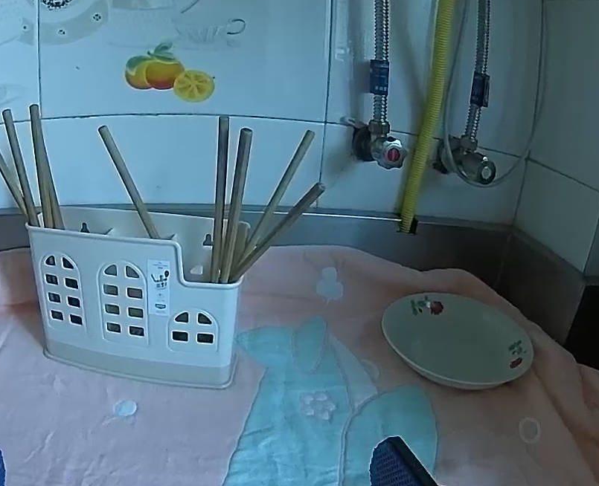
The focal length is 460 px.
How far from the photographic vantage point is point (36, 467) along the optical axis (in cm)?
27.0

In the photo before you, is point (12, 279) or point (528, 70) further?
point (528, 70)

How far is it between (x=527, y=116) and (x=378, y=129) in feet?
0.884

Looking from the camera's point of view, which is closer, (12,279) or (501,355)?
(12,279)

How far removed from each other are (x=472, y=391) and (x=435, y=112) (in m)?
0.322

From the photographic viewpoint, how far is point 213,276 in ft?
1.228

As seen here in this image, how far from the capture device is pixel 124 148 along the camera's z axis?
1.608 feet

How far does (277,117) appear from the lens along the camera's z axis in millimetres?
525

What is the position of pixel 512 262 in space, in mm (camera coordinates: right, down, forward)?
(322, 17, 635)

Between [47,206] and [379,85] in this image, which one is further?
[379,85]

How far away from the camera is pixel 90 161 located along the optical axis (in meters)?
0.484

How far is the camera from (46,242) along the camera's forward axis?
0.352 metres

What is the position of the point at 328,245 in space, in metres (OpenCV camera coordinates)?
(0.036, 0.003, 0.568)

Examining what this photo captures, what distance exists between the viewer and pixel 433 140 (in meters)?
0.573

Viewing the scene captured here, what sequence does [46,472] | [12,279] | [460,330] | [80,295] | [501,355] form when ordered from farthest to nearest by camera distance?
[460,330] → [501,355] → [12,279] → [80,295] → [46,472]

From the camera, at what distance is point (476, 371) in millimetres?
462

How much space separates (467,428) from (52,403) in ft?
1.259

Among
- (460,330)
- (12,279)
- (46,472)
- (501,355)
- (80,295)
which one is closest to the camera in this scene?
(46,472)

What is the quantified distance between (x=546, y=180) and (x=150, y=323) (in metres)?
0.562

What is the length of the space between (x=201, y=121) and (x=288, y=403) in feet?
1.048

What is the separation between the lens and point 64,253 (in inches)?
13.89

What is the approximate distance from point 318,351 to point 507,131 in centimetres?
41.7

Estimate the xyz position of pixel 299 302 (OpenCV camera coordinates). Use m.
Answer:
(0.000, 0.073, 0.561)
